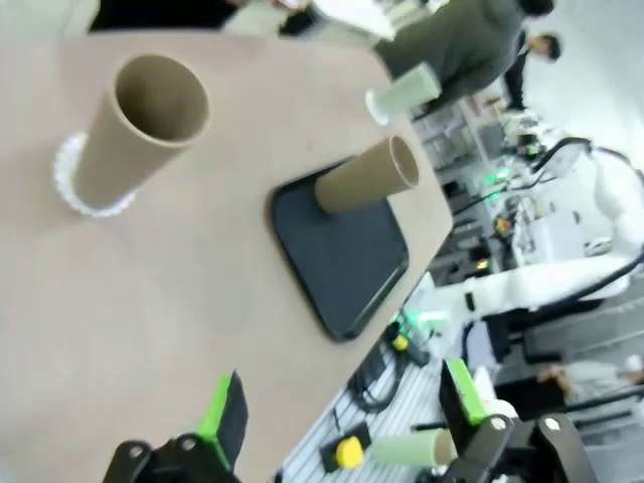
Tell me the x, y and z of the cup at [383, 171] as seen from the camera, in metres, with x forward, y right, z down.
(0.467, 0.090, -0.102)
